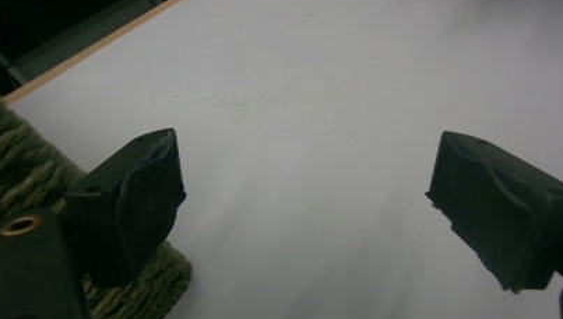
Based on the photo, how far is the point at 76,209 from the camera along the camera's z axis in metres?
0.065

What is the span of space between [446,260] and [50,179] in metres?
0.144

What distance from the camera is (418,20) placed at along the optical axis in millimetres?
263

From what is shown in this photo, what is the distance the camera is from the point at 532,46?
0.676 feet

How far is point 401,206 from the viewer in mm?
148

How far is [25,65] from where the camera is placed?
129.6cm

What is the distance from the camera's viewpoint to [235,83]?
25.8 cm

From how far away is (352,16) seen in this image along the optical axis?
0.971 feet

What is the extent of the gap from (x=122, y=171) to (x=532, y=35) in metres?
0.277

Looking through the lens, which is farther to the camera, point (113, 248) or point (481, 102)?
point (481, 102)

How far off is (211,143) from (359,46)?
0.149m

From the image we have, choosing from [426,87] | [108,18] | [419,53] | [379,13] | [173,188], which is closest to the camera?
[173,188]

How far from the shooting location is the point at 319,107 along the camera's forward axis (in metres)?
0.213

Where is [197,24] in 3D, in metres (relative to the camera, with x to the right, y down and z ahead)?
(-0.102, -0.165, 0.369)

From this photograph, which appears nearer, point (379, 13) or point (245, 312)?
point (245, 312)

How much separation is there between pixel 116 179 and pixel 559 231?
9.6cm

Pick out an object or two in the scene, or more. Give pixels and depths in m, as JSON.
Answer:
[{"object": "basket", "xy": [16, 172], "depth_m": 0.077}]

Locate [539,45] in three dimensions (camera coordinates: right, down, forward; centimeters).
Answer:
(17.9, -7.9, 20.6)
